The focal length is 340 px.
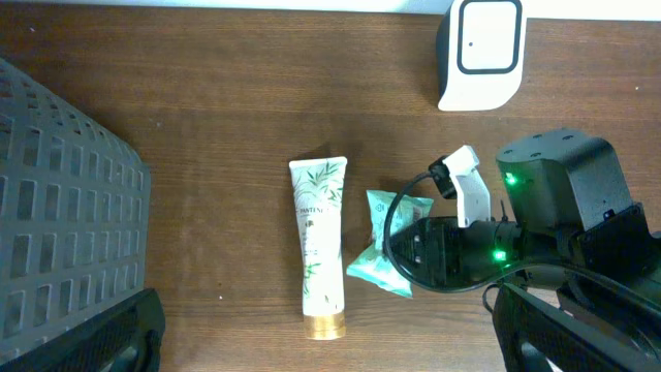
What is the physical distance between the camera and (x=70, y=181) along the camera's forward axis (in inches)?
10.63

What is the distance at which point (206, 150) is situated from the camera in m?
0.443

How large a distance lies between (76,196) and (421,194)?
0.369 metres

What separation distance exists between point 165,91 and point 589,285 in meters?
0.496

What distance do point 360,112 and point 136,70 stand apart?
1.021 ft

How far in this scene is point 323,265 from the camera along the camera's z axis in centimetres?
38.6

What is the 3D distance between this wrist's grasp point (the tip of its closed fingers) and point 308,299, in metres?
0.300

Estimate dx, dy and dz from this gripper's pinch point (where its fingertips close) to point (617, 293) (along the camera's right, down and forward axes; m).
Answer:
(0.165, 0.028, 0.095)

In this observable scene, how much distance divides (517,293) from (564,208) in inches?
6.59

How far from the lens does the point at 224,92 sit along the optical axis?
45.3cm

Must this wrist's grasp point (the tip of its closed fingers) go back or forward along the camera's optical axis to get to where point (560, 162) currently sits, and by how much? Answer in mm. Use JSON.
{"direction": "forward", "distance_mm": 110}

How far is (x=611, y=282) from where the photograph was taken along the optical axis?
191 mm

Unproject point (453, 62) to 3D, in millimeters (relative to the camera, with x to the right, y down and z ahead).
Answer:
(143, -146, 393)

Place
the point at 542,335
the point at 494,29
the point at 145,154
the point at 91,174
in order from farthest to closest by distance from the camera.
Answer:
the point at 145,154 > the point at 494,29 > the point at 91,174 > the point at 542,335

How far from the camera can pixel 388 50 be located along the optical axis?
465mm

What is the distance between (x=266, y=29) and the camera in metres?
0.465

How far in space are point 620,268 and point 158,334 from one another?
25.8 centimetres

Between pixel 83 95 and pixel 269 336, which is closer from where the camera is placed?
pixel 269 336

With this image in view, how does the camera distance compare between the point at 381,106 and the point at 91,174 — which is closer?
the point at 91,174

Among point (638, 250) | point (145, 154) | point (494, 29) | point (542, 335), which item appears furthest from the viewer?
point (145, 154)

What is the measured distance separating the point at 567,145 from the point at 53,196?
36.8cm

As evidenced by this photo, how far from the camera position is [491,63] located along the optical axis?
39.5 cm

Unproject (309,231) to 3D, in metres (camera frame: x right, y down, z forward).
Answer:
(-0.026, 0.052, 0.389)

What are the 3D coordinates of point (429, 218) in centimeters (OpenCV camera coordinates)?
(9.7, 3.2, 33.5)

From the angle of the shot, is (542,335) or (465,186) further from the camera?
(465,186)

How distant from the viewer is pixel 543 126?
1.496ft

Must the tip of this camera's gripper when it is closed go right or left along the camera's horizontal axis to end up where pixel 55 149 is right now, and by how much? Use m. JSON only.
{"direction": "left", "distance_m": 0.208}
